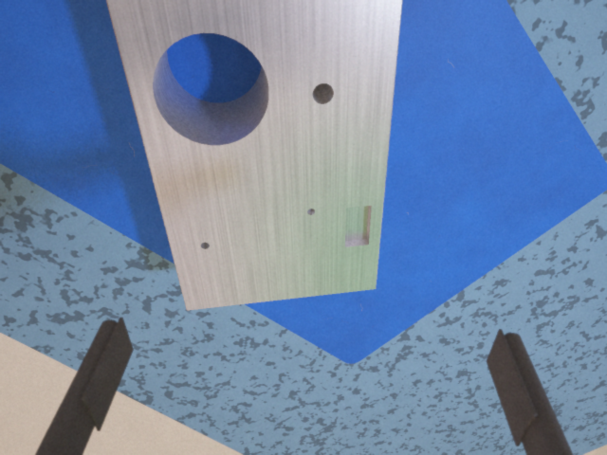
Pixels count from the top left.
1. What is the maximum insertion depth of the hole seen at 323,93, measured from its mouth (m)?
approximately 0.02 metres
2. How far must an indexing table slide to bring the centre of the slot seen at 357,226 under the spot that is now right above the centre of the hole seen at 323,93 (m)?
approximately 0.08 metres
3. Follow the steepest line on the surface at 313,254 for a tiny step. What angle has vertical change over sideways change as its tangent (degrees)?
approximately 0°
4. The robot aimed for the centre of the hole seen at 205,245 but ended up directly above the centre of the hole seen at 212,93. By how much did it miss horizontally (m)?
approximately 0.08 metres
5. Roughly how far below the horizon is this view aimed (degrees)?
approximately 53°
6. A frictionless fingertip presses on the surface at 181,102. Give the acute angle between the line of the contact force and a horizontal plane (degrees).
approximately 0°
